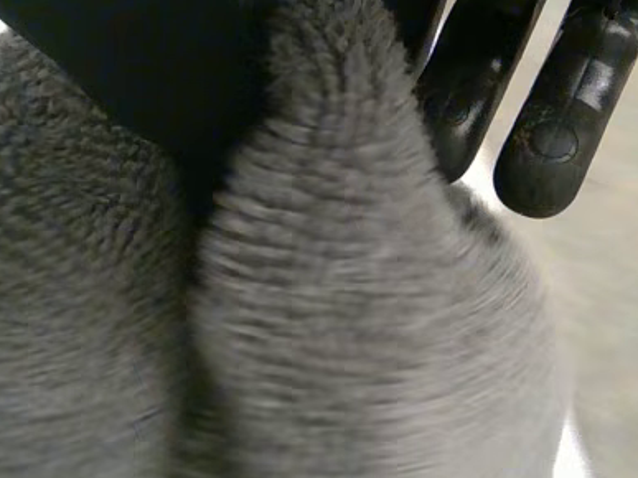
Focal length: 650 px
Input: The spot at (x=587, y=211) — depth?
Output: 67.6 cm.
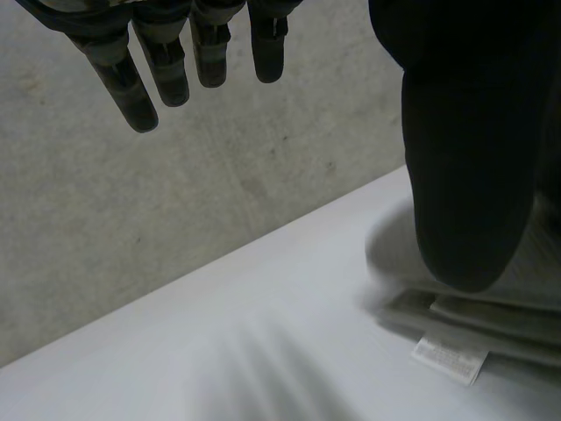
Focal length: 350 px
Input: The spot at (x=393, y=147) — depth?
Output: 81.9 cm.
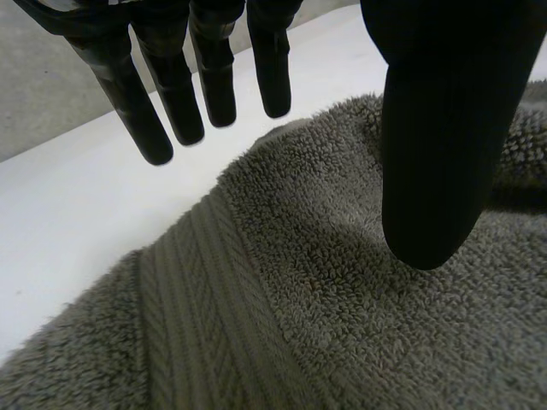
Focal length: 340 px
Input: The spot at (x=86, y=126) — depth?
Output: 52.5 cm.
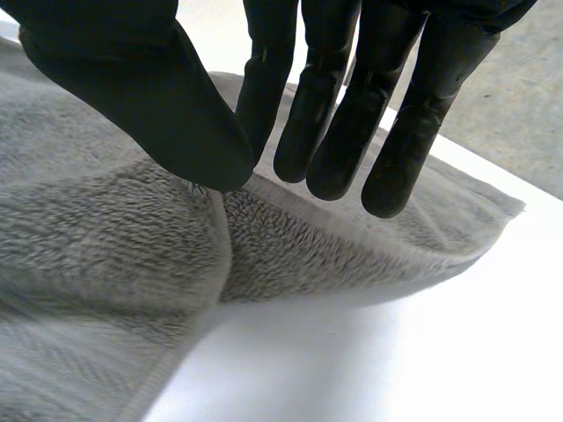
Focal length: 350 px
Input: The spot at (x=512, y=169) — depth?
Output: 61.2 cm.
